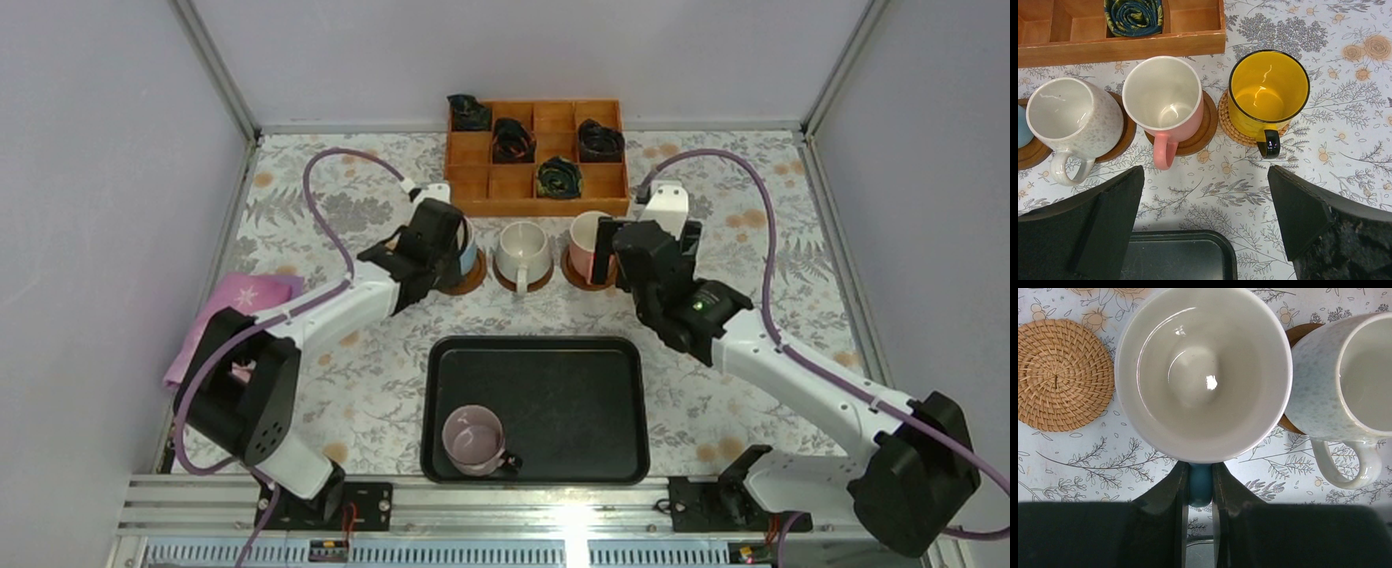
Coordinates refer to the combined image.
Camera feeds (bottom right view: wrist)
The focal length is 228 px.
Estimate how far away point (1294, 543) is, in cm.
3.0
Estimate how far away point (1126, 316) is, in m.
0.20
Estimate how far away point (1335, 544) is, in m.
0.03
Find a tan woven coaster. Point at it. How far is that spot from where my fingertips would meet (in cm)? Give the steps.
Where the fingertips would meet: at (1200, 459), depth ≈ 14.9 cm
Tan woven coaster: at (1062, 375), depth ≈ 19.8 cm
Forward = object depth − fingertip depth = 19.8 − 14.9 = 4.9 cm
Right of the fingertips ≈ -12.3 cm
Down from the fingertips ≈ -6.7 cm
Distance = √(forward² + right² + down²) = √(4.9² + (-12.3)² + (-6.7)²) = 14.8 cm
